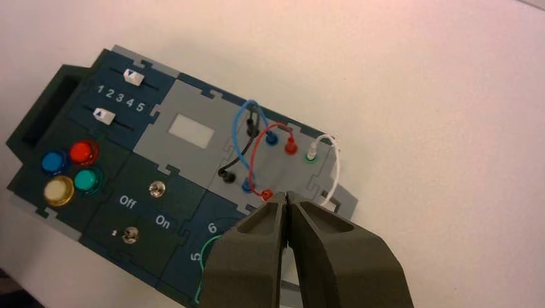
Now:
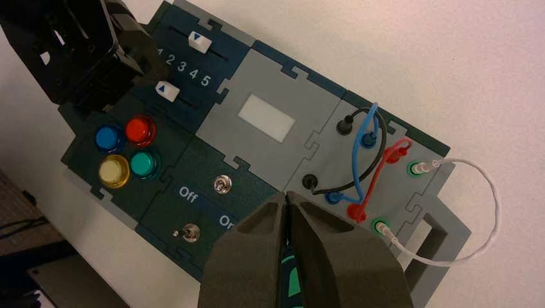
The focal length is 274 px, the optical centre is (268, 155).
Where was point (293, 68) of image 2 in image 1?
[210, 91]
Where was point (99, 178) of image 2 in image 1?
[45, 198]
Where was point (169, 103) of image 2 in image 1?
[108, 127]
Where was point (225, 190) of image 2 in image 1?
[159, 194]
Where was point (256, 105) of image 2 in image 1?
[182, 122]
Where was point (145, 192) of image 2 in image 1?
[88, 205]
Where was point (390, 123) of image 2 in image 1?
[288, 124]
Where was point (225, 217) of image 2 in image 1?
[160, 217]
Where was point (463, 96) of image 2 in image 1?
[356, 105]
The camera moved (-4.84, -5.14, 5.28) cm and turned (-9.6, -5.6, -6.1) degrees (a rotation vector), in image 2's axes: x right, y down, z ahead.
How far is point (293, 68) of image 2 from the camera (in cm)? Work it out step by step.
In image 1: (210, 91)
Lens distortion: small
With the camera's turn undone = (210, 91) rotated by (9.6, 5.6, 6.1) degrees = (245, 37)
Parallax in x = 245 − 293 = -48 px
Pixels from centre = 245 − 268 = -23 px
Depth = (focal length × move right − pixels from centre × move ahead) / parallax = (274 × (-4.84) − (-23) × 5.28) / (-48) = (-1326.16 − (-121.44)) / (-48) = -1204.72 / (-48) = 25.1 cm
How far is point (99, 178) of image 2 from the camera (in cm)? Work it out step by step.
In image 1: (45, 198)
Lens distortion: small
With the camera's turn undone = (45, 198) rotated by (9.6, 5.6, 6.1) degrees = (87, 130)
Parallax in y = 130 − 178 = -48 px
Pixels from centre = 130 − 155 = -25 px
Depth = (focal length × move down − pixels from centre × move ahead) / parallax = (274 × (-5.14) − (-25) × 5.28) / (-48) = (-1408.36 − (-132)) / (-48) = -1276.36 / (-48) = 26.6 cm
